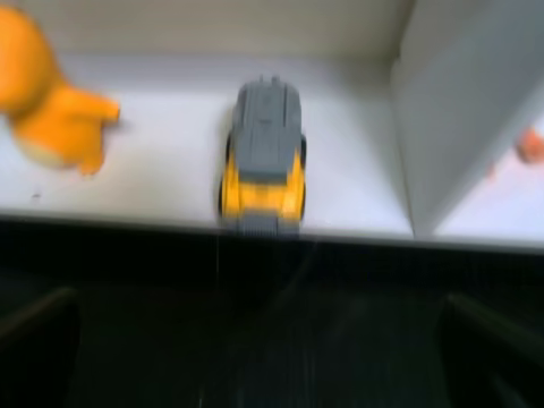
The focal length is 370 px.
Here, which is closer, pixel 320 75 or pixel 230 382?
pixel 230 382

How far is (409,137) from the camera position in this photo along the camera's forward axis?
0.300m

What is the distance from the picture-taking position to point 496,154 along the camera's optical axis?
19.8 cm

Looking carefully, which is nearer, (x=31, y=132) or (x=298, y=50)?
(x=31, y=132)

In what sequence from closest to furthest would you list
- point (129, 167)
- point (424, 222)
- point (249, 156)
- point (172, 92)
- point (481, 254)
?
point (249, 156) < point (424, 222) < point (129, 167) < point (172, 92) < point (481, 254)

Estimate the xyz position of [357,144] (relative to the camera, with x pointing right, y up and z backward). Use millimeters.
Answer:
(73, 51, -325)

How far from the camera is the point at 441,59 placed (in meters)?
0.253

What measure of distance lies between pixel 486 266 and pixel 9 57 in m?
0.435

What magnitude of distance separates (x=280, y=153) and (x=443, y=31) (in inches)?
5.33

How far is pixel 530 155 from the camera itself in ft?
1.035

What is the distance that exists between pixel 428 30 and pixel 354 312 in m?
0.241

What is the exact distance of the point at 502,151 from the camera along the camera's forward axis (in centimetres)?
19.6

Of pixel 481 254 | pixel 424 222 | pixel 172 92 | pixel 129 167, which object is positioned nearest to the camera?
pixel 424 222

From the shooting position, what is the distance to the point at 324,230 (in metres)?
0.289

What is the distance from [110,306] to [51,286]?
6.7cm

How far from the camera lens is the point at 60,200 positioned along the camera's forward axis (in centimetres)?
28.7

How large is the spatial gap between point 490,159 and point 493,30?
0.213 feet

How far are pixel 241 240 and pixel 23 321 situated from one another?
12.09 inches

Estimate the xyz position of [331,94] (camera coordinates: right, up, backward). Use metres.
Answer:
(0.055, 0.103, -0.353)

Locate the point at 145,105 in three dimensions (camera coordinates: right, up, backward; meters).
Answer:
(-0.121, 0.094, -0.341)

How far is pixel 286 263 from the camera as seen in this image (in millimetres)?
372

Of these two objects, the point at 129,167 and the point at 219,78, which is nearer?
the point at 129,167

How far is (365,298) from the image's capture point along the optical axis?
0.358 meters
